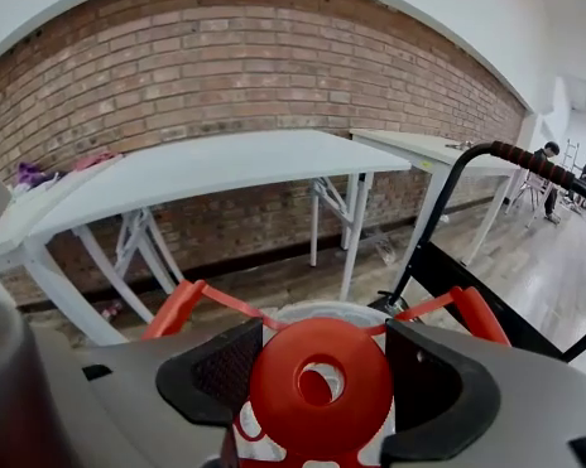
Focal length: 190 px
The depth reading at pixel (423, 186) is 49.0 inches.
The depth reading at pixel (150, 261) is 33.3 inches.
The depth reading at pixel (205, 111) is 26.1 inches.
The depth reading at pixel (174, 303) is 4.2 inches.
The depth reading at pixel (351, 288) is 38.7 inches.
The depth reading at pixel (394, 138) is 24.9 inches.
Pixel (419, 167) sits 20.5 inches from the camera.
